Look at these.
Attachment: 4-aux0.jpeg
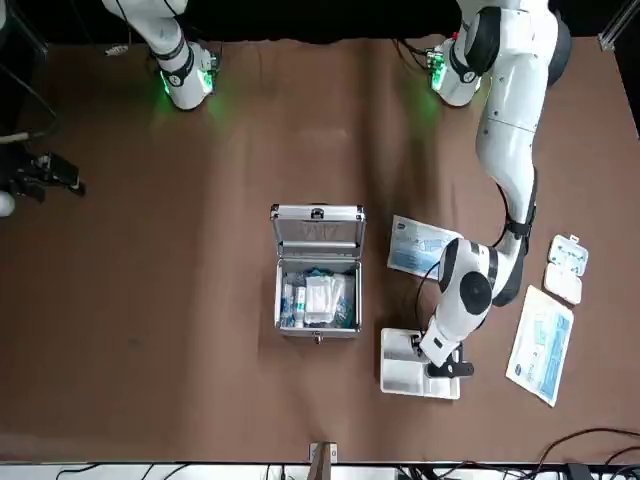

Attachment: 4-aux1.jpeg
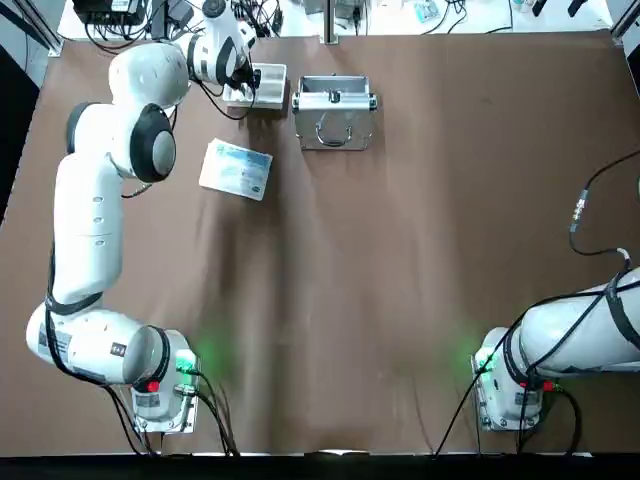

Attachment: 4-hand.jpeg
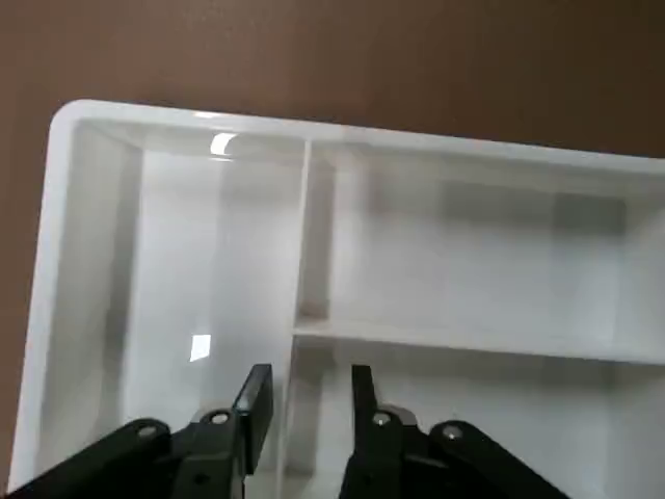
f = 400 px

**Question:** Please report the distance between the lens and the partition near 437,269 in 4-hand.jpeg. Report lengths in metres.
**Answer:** 0.172 meters.

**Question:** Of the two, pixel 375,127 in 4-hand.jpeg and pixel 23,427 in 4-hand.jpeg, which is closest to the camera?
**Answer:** Pixel 23,427 in 4-hand.jpeg.

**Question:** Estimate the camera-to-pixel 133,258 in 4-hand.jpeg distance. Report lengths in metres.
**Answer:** 0.166 meters.

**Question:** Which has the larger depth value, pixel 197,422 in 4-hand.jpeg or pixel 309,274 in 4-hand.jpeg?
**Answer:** Pixel 309,274 in 4-hand.jpeg.

